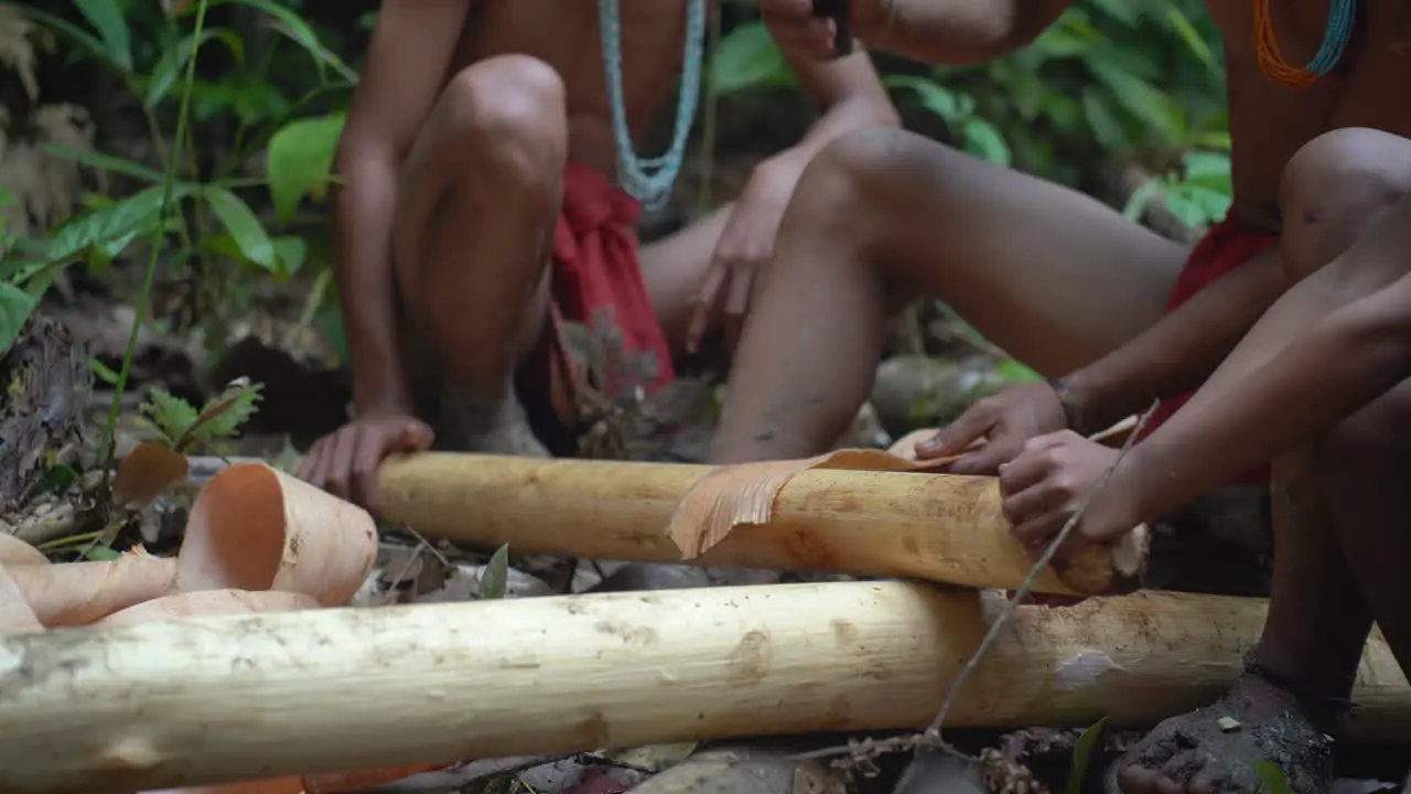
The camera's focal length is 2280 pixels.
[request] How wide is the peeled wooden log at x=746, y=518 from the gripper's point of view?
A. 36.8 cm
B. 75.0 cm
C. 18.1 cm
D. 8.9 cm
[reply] D
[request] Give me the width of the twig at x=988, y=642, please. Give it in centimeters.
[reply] 0.8 cm
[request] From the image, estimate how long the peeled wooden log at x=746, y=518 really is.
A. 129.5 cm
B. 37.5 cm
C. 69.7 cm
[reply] C
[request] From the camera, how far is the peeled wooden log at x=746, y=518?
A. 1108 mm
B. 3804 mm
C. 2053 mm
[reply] C
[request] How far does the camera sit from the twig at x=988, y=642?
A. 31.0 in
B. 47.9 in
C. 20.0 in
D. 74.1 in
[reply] D
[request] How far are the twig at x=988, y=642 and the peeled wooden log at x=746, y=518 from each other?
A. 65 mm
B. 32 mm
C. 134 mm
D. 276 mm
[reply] D
